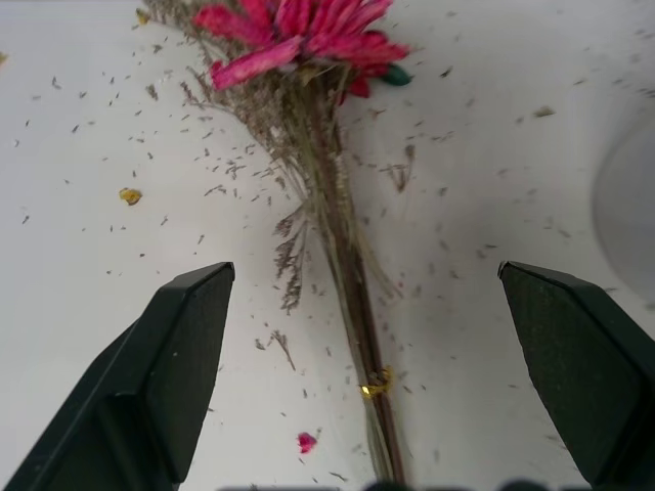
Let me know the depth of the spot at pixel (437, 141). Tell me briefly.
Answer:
The depth is 0.158 metres.
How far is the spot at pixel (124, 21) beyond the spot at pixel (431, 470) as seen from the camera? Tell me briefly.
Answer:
The gap is 0.048 metres.
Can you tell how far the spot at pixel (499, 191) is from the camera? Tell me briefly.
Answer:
0.152 metres or so.
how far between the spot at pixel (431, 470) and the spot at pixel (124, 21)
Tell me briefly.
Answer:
Estimated: 0.228 metres.
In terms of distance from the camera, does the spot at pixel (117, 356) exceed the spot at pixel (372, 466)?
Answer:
No.
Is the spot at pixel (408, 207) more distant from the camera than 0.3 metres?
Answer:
No.
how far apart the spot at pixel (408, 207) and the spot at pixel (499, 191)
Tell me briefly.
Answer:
It comes to 0.035 metres.
